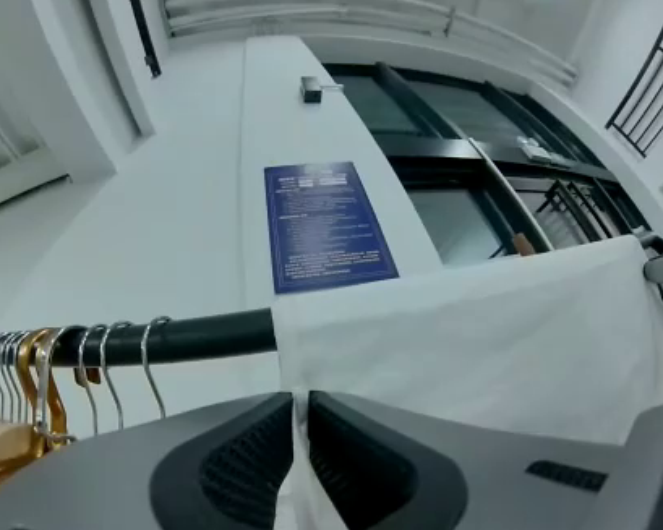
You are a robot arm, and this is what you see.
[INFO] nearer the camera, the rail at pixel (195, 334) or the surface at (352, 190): rail at pixel (195, 334)
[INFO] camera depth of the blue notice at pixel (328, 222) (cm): 65.3
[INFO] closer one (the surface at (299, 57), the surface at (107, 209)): surface at (107, 209)
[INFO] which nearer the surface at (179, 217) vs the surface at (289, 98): surface at (179, 217)
